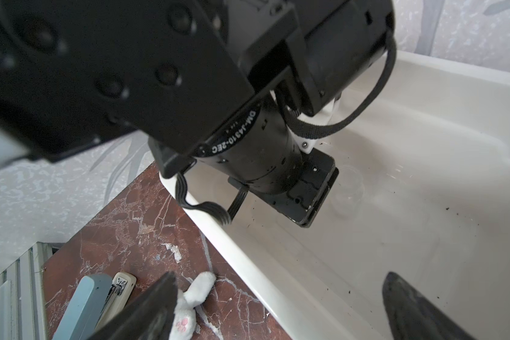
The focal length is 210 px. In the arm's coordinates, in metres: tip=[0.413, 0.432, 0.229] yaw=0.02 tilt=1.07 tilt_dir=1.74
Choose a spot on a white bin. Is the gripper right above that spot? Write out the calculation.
White bin: at (459, 149)
Going straight down, the gripper lands at: (320, 297)
Error right in the image ≈ 0.170 m
Error up in the image ≈ 0.119 m
Image right, in the arm's axes = (cos(yaw), sin(yaw)) = (cos(0.02), sin(0.02)) = (1.000, 0.020)
Image up, in the arm's axes = (-sin(yaw), cos(yaw)) = (-0.020, 1.000)
Move = error right * image right + error up * image up = 0.170 * (1.000, 0.020) + 0.119 * (-0.020, 1.000) = (0.168, 0.122) m
Goal = tip + move = (0.413, 0.432) + (0.168, 0.122) = (0.581, 0.554) m
Length of the move = sqrt(0.168^2 + 0.122^2) = 0.208 m
Lined up (within 0.02 m)? 0.208 >= 0.02, so no
